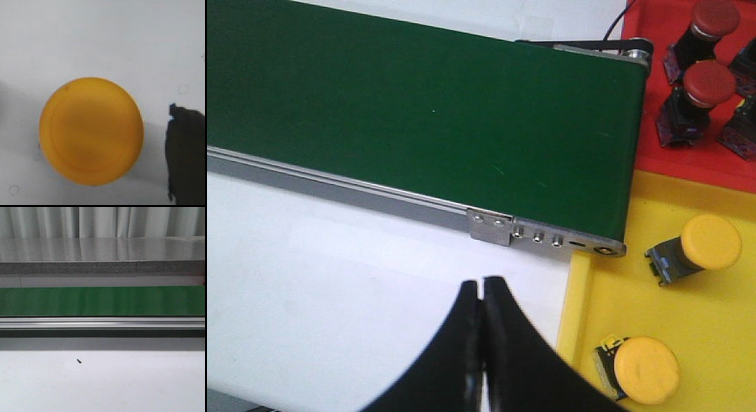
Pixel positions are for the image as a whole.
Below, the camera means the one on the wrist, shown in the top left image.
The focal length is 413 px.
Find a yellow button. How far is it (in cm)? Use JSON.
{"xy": [90, 130], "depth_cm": 15.0}
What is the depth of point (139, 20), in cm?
23.8
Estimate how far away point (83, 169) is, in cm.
14.7
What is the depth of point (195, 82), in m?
0.227
